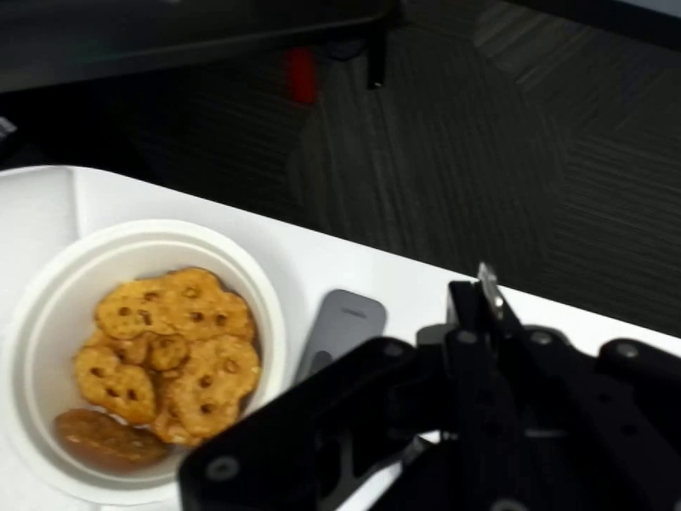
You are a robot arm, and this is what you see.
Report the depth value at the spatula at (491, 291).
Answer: Estimated at 15.3 centimeters.
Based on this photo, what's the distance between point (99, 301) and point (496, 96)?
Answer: Estimated: 118.0 centimeters.
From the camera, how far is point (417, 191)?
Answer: 121.3 centimeters from the camera.
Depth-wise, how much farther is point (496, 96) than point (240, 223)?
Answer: Around 91.2 centimeters deeper.
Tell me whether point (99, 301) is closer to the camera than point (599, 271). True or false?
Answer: True.
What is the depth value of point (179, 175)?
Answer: Depth: 124.3 centimeters.
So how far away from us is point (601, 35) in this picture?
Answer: Its depth is about 134.0 centimeters.
